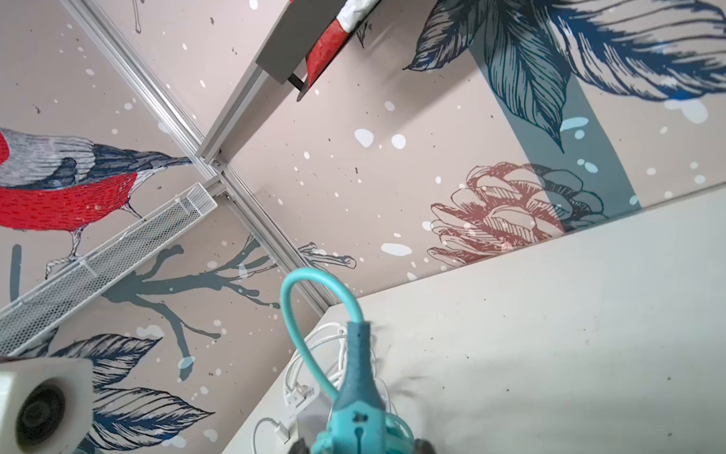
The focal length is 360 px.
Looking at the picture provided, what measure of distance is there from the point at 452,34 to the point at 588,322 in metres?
0.343

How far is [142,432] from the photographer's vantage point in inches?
23.13

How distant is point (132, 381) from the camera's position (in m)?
0.603

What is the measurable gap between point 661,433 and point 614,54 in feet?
1.117

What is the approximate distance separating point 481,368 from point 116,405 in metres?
0.591

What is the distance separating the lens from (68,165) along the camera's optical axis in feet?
2.124

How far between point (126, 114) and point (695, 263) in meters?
0.898

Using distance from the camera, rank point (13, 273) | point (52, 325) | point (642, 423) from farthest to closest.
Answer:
point (13, 273) → point (52, 325) → point (642, 423)

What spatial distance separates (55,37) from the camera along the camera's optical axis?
697 mm

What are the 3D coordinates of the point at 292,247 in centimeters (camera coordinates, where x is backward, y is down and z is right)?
(-84.1, 4.7, -16.5)

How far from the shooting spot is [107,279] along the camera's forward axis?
0.584 m

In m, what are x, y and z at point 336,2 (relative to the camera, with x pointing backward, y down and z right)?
(-0.333, -0.183, -0.023)

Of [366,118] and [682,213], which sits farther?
[366,118]

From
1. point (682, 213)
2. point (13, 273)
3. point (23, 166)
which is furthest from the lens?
point (23, 166)

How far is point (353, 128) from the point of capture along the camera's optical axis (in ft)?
1.964

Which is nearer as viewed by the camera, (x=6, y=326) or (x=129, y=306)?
(x=6, y=326)

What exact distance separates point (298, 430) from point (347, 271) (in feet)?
1.553

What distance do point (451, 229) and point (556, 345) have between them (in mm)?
288

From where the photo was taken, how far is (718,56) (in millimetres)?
350

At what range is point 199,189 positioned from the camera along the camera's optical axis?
2.185 feet

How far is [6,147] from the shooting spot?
60.1 centimetres

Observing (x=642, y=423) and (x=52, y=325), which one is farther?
(x=52, y=325)

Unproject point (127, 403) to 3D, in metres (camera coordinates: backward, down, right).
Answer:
(-0.589, 0.280, -0.399)
